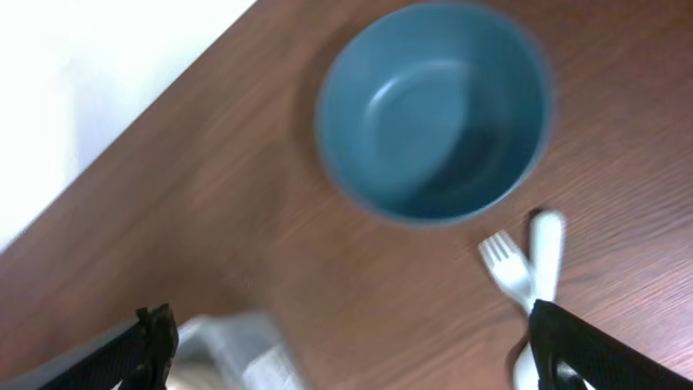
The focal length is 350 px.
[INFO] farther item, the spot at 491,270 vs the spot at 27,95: The spot at 27,95.
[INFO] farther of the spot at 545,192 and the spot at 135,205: The spot at 135,205.
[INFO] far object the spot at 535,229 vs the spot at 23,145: The spot at 23,145.
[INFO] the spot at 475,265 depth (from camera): 0.30 m.
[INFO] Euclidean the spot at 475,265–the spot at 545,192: 0.08 m.
